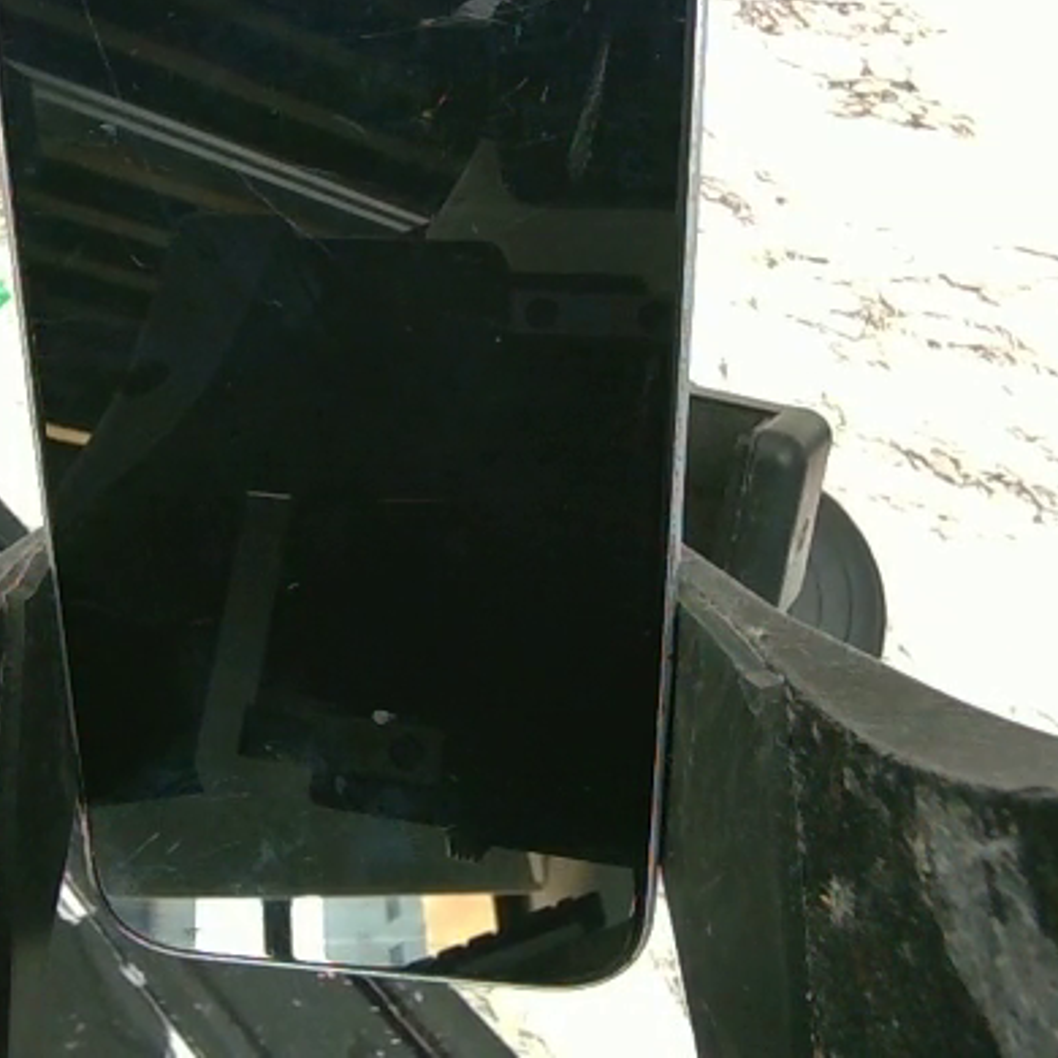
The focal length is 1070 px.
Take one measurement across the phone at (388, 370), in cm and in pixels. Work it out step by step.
Physical size ≈ 6.7 cm
Opposite edges: (31, 370), (682, 370)
Size in pixels = 682 − 31 = 651 px
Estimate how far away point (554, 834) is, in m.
0.123
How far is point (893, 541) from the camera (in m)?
0.376
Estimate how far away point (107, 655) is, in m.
0.122
